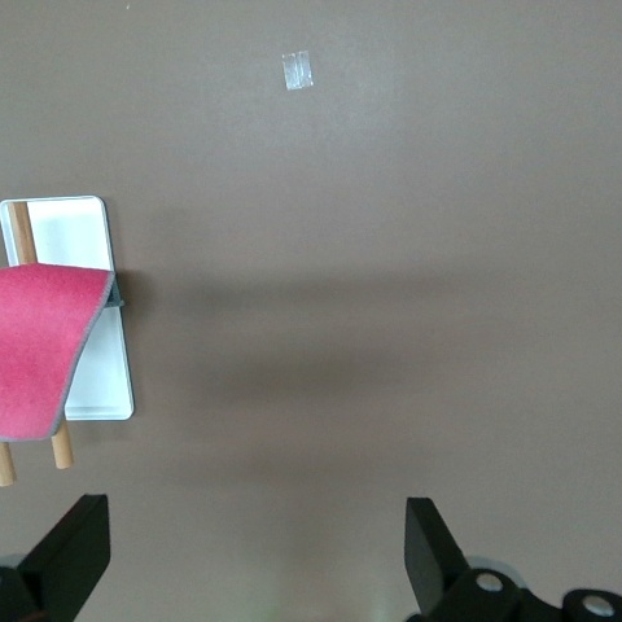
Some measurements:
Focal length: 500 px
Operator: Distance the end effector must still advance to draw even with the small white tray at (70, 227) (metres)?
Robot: 0.358 m
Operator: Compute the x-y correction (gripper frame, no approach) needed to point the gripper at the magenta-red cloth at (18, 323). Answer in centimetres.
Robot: 21.5 cm to the left and 3.5 cm up
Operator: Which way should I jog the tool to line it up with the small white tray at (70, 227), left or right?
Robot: left
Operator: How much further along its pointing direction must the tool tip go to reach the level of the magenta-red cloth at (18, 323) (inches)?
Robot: 9.9 in
